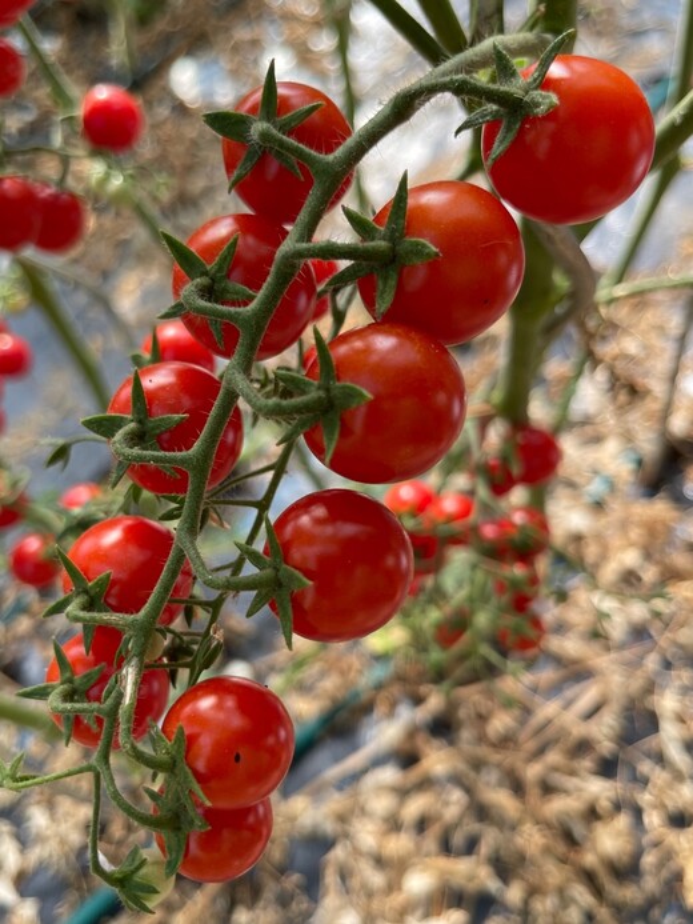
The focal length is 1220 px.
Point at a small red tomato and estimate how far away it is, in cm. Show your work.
Position in the image: (457, 266)
Edge pixels: (432, 336), (477, 187)
Apparent size = √((477 − 432)² + (336 − 187)²) = 156 px
Real size ≈ 2.5 cm
Depth = focal length × real size ÷ apparent size = 1220 × 2.5 ÷ 156 = 19.6 cm
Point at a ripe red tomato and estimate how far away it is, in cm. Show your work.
Position in the image: (576, 144)
Edge pixels: (520, 211), (633, 80)
Apparent size = √((633 − 520)² + (211 − 80)²) = 173 px
Real size ≈ 2.7 cm
Depth = focal length × real size ÷ apparent size = 1220 × 2.7 ÷ 173 = 19.0 cm
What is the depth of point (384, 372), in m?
0.188
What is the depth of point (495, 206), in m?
0.198
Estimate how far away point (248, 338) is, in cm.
18.2
